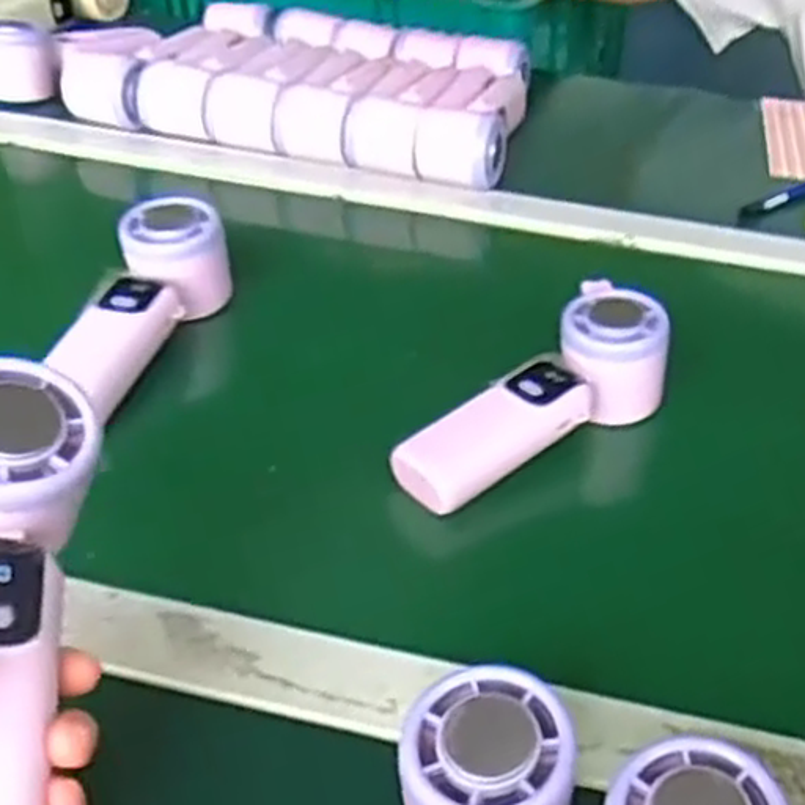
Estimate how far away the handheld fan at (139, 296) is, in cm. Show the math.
Edge pixels: (54, 371), (217, 210)
Physical size: about 13.0 cm
Apparent size = sqrt((217 - 54)^2 + (371 - 210)^2) = 229 px
Focal length: about 1050 px
Depth = focal length * physical size / apparent size = 1050 * 13.0 / 229 = 59.6 cm
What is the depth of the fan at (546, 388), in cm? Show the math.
Edge pixels: (429, 512), (663, 305)
Physical size: about 15.9 cm
Apparent size = sqrt((663 - 429)^2 + (512 - 305)^2) = 312 px
Depth = focal length * physical size / apparent size = 1050 * 15.9 / 312 = 53.5 cm
